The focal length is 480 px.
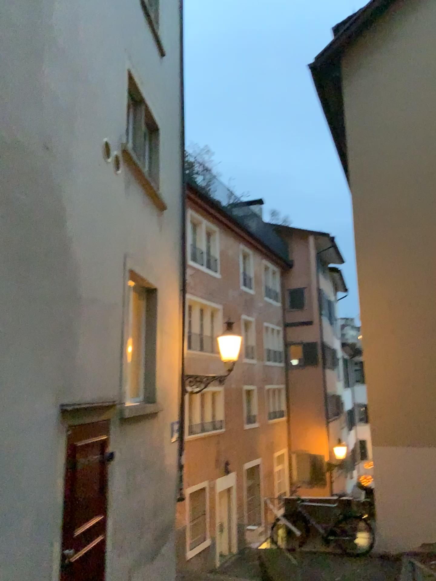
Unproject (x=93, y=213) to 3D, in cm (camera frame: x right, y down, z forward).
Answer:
(-121, -69, 471)

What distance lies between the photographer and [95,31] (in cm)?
480

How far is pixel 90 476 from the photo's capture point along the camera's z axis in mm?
4199

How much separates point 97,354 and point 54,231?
1.35 meters

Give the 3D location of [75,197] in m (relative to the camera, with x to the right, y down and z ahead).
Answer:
(-1.27, -0.78, 4.33)

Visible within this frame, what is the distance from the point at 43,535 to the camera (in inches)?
142

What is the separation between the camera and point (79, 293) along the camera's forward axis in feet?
14.4

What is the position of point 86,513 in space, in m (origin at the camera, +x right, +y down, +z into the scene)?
(-1.10, 1.93, 4.07)

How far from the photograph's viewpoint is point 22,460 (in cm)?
332

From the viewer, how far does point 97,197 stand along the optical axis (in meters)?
4.85

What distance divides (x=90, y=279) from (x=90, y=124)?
1541 mm

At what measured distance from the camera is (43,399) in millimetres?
3666

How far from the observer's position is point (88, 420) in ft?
14.1

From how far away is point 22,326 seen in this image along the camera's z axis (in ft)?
11.2

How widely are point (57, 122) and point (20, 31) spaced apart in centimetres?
77
